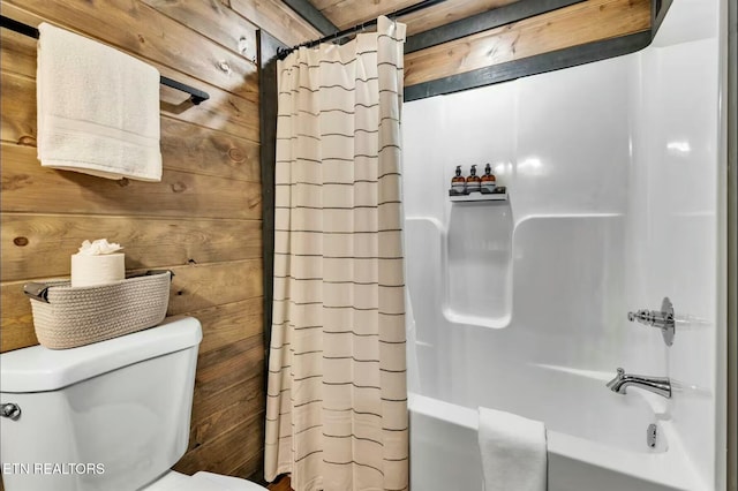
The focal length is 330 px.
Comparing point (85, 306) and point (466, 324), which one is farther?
point (466, 324)

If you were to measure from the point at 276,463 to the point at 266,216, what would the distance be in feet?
3.68

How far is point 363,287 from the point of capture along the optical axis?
51.0 inches

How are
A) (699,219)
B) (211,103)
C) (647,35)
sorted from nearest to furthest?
(699,219)
(211,103)
(647,35)

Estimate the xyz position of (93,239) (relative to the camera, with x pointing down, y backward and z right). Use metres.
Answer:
(-0.02, -0.96, -0.79)

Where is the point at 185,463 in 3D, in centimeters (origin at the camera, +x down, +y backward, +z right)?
(80, -121, -67)

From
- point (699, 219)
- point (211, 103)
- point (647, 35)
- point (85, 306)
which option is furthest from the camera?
point (647, 35)

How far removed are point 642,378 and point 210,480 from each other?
1.51 m

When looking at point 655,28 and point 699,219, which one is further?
point 655,28

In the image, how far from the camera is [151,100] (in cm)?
102

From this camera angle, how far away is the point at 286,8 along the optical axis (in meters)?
1.61

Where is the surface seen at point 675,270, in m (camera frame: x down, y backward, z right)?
(0.09, -1.22, 1.12)

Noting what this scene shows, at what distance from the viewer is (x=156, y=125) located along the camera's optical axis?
1.03 metres

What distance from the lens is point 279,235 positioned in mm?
1476

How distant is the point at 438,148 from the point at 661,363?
152cm

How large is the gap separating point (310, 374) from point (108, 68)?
1255 mm

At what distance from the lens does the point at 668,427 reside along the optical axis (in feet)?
3.80

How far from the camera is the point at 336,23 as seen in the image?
1.95 metres

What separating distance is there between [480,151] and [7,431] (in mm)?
2113

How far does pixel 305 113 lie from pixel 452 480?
152 cm

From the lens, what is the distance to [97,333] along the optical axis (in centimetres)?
84

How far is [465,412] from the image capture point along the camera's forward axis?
46.6 inches

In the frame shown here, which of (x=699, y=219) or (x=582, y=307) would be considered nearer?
(x=699, y=219)
